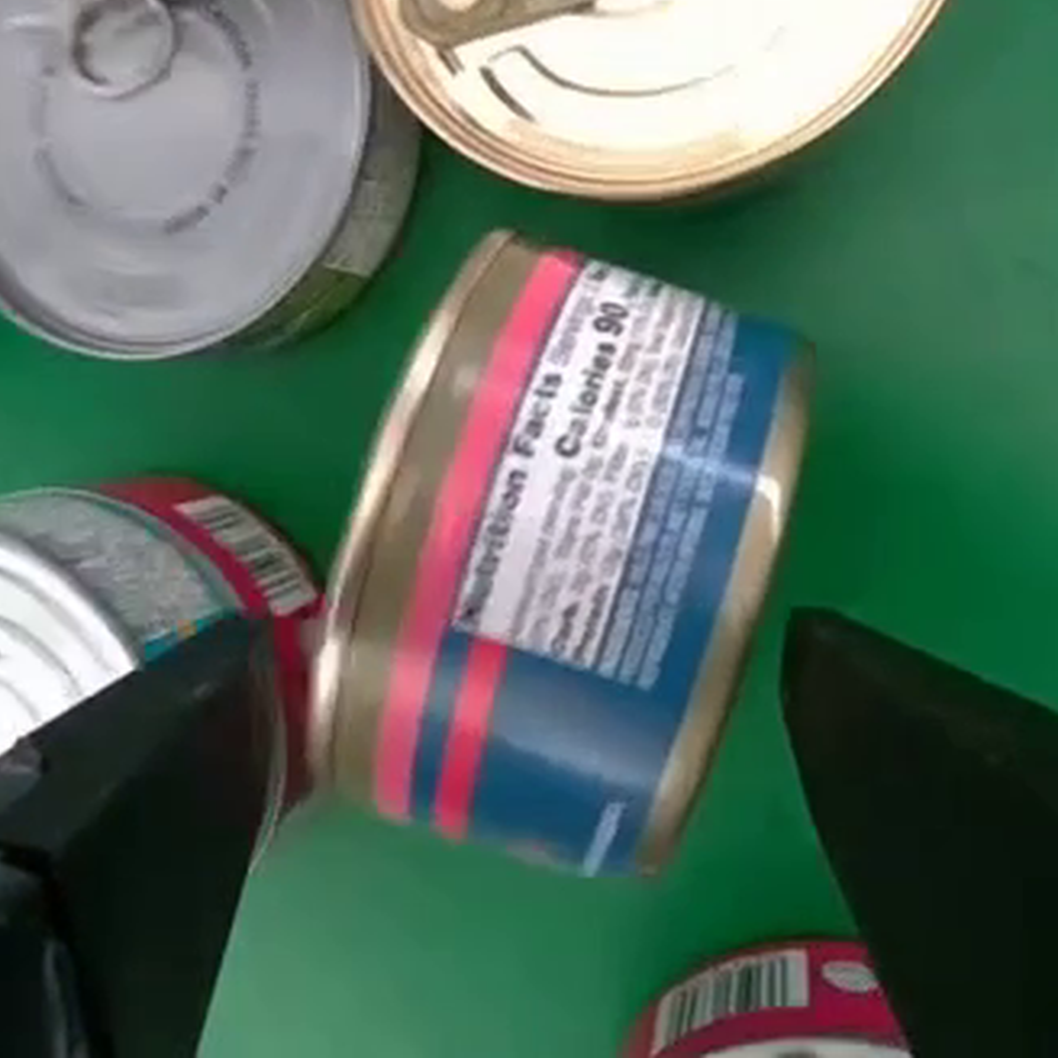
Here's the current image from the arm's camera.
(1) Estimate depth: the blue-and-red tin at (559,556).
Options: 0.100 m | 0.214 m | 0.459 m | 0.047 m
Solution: 0.100 m
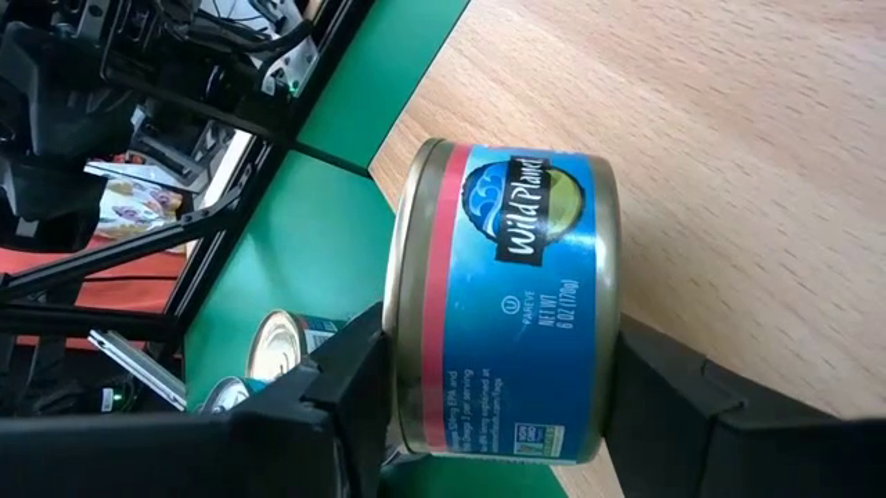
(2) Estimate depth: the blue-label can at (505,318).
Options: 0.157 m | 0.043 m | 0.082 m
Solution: 0.082 m
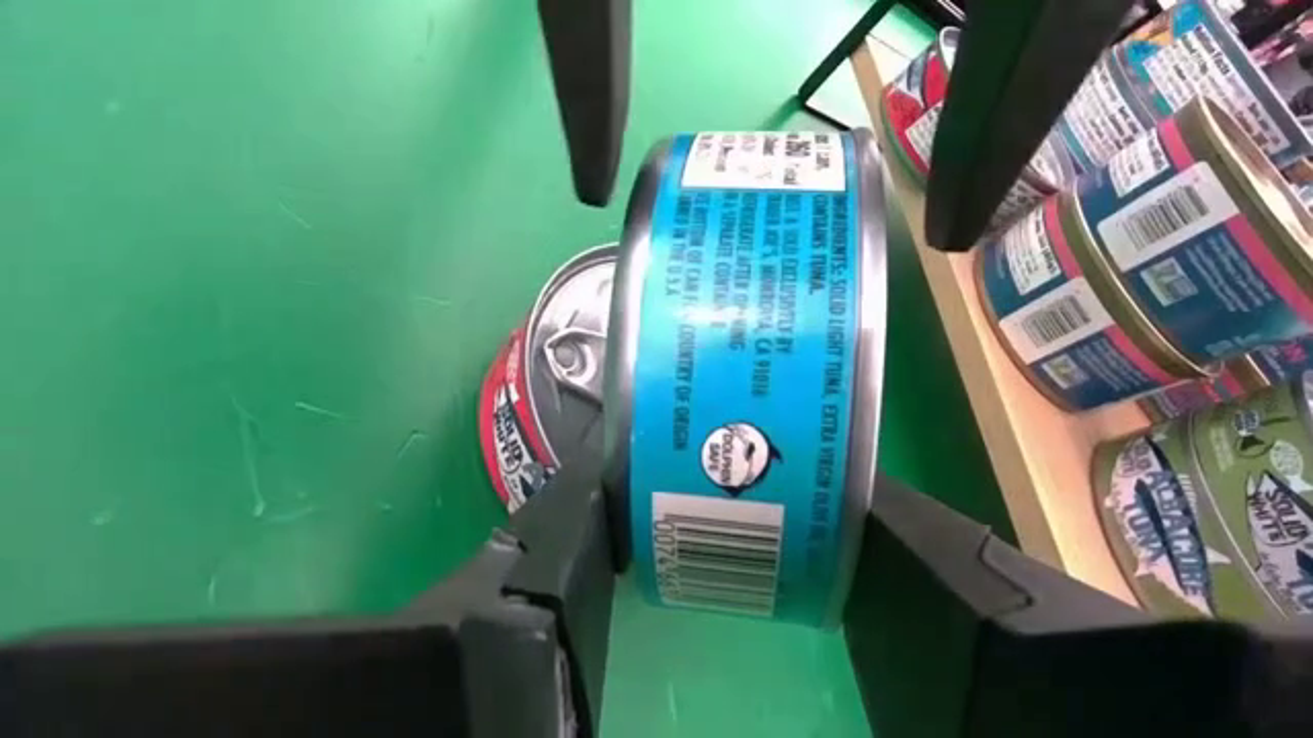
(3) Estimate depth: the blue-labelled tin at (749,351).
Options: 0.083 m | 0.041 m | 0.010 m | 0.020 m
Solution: 0.083 m
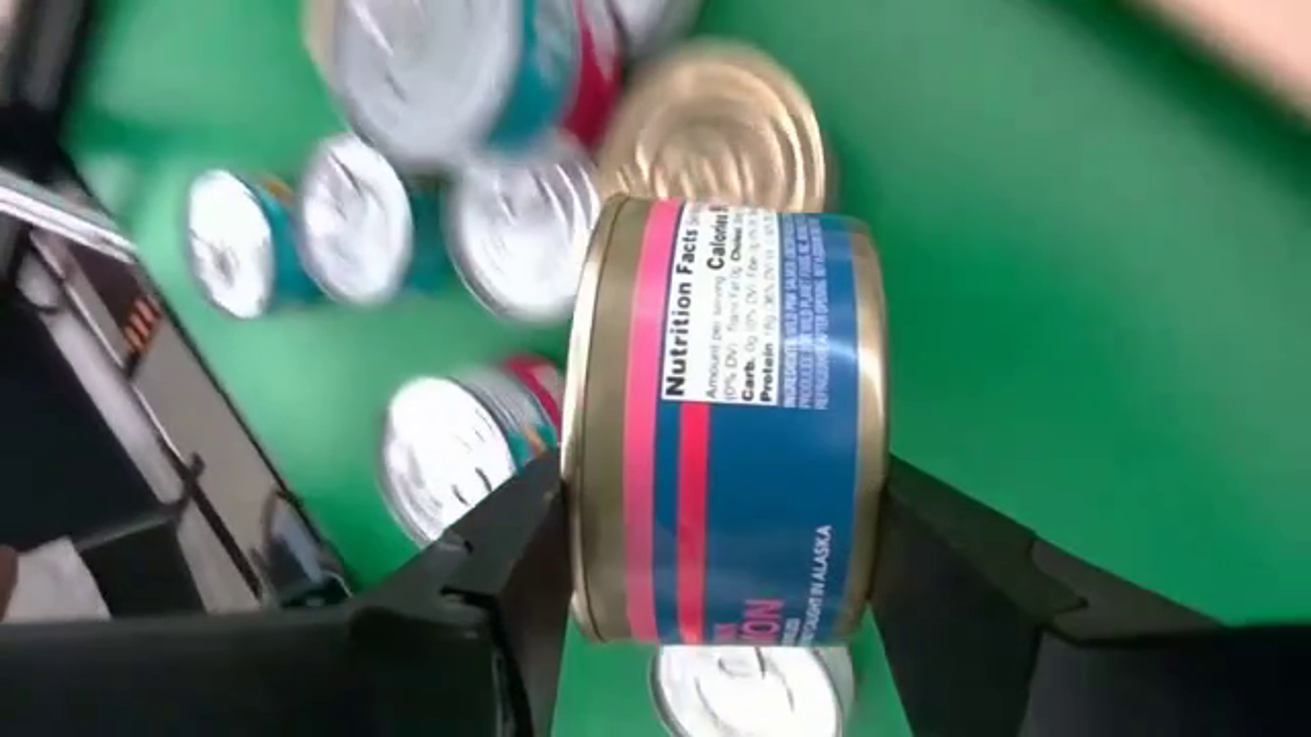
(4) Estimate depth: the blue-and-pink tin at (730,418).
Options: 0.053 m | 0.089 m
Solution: 0.089 m
